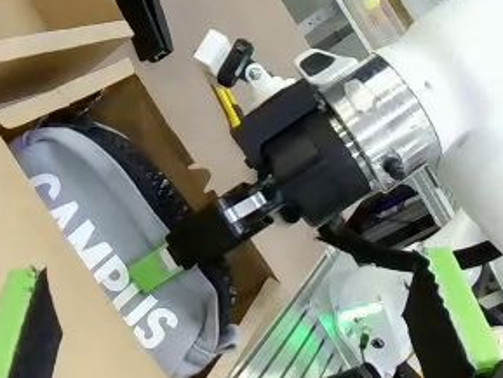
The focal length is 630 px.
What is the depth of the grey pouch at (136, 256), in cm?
44.7
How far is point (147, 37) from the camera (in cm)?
73.2
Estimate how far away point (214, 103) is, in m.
0.801
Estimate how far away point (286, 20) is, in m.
1.151
